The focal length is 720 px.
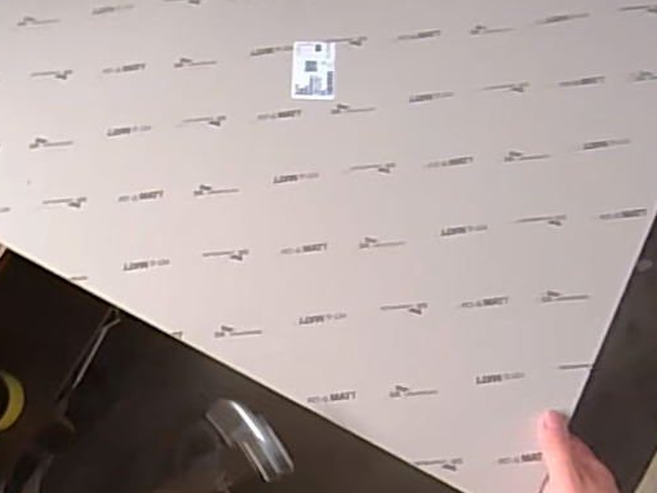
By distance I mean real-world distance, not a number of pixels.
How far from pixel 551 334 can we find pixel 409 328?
12.4 cm

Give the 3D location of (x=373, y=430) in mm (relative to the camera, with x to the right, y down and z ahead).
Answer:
(36, 156, 619)

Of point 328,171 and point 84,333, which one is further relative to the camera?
point 84,333

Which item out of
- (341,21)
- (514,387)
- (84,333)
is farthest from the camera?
(84,333)

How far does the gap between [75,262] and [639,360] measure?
1366mm

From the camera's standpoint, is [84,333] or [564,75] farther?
[84,333]

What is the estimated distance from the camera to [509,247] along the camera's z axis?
0.669 m

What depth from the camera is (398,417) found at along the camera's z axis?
2.044 ft

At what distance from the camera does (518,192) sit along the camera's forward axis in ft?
2.227

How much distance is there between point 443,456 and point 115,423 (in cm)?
98.1

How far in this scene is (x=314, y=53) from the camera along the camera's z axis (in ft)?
2.291

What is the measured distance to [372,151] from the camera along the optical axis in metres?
0.679

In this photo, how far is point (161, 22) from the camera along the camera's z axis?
27.48 inches

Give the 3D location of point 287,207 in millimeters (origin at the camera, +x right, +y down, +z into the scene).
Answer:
(-39, -36, 661)

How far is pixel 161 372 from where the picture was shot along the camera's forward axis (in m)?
1.445

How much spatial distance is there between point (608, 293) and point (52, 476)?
114.7cm

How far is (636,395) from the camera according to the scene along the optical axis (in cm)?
164.5

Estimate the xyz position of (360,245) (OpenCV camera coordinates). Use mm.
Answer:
(27, 0, 656)

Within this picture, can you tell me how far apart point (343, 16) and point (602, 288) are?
0.347 metres

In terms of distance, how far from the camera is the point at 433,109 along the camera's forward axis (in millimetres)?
690

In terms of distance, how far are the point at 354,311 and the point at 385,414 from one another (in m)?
0.091

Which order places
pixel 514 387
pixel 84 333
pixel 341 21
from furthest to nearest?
pixel 84 333 → pixel 341 21 → pixel 514 387
